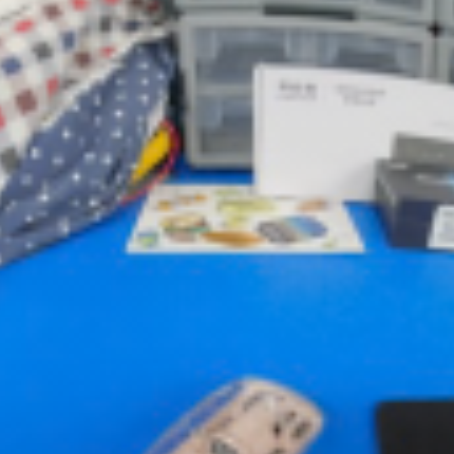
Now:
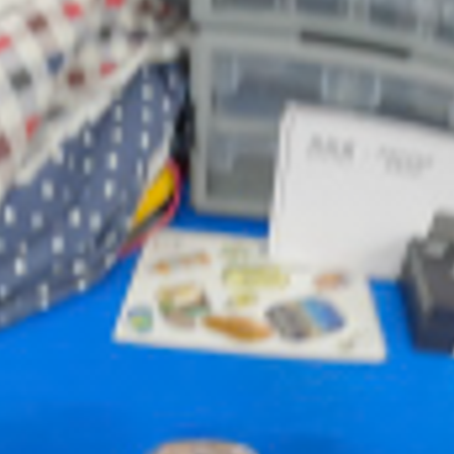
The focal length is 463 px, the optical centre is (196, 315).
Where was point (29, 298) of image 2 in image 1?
[51, 227]
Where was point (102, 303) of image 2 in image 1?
[115, 230]
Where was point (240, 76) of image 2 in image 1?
[218, 46]
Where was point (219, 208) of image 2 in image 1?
[210, 163]
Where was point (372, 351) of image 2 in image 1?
[351, 246]
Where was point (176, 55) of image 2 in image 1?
[165, 36]
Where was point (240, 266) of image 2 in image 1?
[232, 201]
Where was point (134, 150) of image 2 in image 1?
[136, 106]
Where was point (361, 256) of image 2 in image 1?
[337, 184]
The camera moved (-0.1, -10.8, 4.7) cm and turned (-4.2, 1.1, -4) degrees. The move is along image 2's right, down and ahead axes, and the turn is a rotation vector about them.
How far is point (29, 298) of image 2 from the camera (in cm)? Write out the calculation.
Same point in image 1: (51, 227)
Lens distortion: too large to triangulate
Depth ≈ 36.0 cm
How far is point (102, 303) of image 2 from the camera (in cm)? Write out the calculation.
Same point in image 1: (115, 230)
Lens distortion: small
With the camera's turn undone = (115, 230) rotated by (4.2, -1.1, 4) degrees = (112, 188)
Parallax in y = 188 − 303 = -115 px
Pixels from centre = 188 − 315 = -127 px
Depth = (focal length × move down − pixels from centre × move ahead) / parallax = (463 × (-10.8) − (-127) × 4.7) / (-115) = (-5000.4 − (-596.9)) / (-115) = -4403.5 / (-115) = 38.3 cm
